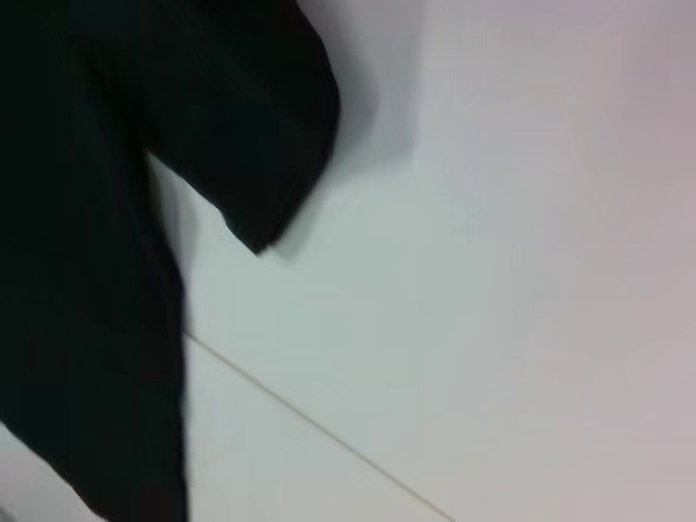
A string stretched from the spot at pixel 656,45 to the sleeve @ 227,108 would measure 15 cm.
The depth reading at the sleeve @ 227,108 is 25 cm.
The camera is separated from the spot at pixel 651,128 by 17 cm.
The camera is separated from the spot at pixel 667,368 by 20 cm.
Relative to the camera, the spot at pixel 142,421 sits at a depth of 43 cm.
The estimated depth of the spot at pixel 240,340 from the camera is 33 cm.
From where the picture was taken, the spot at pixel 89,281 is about 38 cm away.
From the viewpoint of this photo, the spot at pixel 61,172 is 35 cm away.
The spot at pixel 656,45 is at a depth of 16 cm.
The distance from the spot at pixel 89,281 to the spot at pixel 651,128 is 31 cm.
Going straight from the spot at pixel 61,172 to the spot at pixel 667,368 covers 30 cm.
